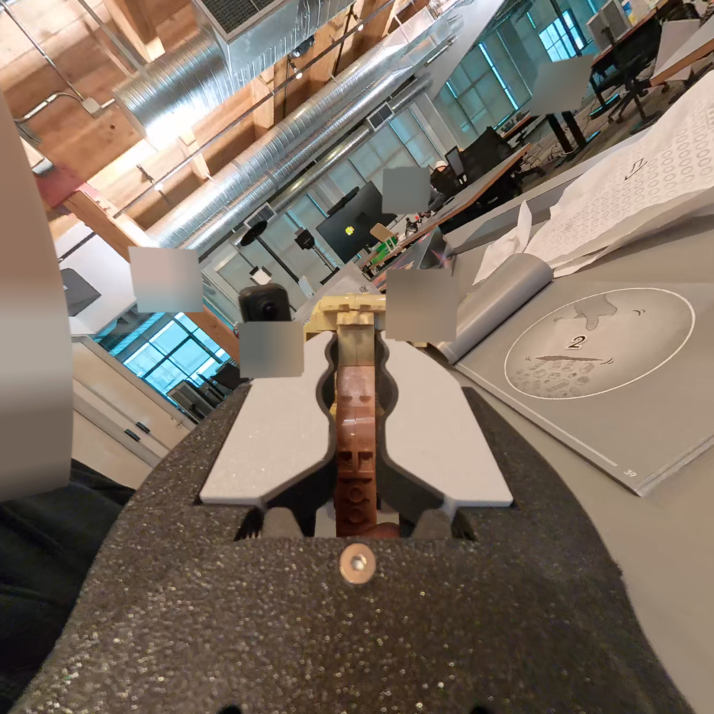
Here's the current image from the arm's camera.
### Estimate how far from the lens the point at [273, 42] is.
2.38 m

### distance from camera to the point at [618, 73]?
2.94 m

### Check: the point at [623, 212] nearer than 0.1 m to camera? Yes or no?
No

